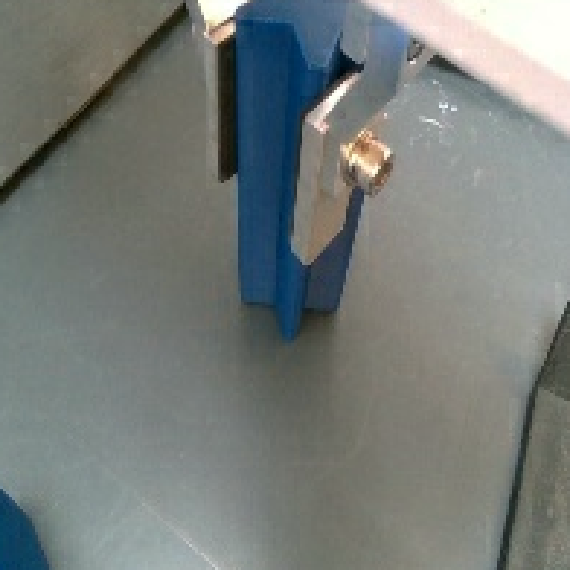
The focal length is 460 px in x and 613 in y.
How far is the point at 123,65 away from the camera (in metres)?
0.277

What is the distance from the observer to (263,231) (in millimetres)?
174

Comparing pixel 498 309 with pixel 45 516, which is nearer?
pixel 45 516

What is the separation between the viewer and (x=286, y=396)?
178mm

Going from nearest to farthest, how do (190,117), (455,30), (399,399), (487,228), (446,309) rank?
(455,30) < (399,399) < (446,309) < (487,228) < (190,117)

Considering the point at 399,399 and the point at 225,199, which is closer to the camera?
the point at 399,399

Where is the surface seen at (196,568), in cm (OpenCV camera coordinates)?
(-2.9, 7.0, 14.7)

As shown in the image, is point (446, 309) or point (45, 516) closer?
point (45, 516)

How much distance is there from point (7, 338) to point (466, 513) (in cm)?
18.8

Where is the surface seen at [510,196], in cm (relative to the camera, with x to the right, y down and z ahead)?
(11.1, -3.3, 23.5)

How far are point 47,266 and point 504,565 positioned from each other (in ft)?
0.664

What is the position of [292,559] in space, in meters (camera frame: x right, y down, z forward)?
(0.002, 0.068, 0.150)

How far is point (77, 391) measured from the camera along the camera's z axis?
17.5cm

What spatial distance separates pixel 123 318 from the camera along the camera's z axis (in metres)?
0.193

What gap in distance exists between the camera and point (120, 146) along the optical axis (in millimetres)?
247

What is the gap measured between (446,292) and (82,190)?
0.182 m

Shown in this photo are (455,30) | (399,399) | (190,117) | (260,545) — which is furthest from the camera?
(190,117)

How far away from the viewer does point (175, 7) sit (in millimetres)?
305

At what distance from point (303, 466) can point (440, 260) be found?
9.9cm

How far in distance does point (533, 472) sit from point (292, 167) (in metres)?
0.113

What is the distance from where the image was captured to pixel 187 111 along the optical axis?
0.861ft

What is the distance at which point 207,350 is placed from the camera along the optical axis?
187 mm

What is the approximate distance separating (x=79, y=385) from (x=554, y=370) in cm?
18.1
